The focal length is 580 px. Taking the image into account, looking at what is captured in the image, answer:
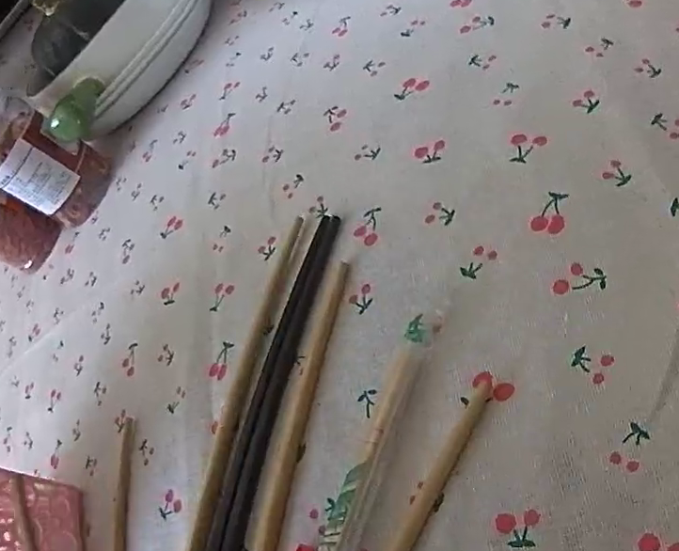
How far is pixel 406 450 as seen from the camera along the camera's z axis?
18.3cm

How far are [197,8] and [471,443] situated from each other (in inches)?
14.65

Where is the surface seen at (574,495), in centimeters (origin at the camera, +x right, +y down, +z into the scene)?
(6.6, 6.1, 14.6)

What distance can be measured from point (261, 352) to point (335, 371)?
4.0cm

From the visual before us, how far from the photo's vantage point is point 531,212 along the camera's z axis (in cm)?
19.7

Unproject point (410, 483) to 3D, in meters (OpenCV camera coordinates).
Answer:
(0.022, 0.067, 0.177)

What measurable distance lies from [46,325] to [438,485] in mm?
316

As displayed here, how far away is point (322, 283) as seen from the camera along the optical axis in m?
0.238

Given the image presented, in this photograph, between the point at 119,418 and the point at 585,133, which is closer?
the point at 585,133

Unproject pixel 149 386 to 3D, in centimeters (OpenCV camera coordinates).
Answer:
(-9.7, 5.0, 27.9)

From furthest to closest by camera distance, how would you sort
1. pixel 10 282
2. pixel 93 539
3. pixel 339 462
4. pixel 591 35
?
pixel 10 282 → pixel 93 539 → pixel 591 35 → pixel 339 462

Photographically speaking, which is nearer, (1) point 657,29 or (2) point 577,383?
(2) point 577,383

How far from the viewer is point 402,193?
23.6 cm

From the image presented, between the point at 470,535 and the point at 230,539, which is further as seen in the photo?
the point at 230,539

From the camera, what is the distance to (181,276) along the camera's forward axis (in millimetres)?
298

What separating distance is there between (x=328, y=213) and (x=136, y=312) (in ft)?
0.420

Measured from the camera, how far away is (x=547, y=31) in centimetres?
23.6

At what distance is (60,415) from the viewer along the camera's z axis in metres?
0.322

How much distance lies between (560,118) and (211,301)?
0.573 ft

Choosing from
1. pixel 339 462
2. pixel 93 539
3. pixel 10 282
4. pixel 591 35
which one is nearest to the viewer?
pixel 339 462

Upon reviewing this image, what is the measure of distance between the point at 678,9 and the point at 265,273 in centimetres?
21.7

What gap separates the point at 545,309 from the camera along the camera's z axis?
0.582 ft

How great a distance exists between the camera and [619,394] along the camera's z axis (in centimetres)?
15.2
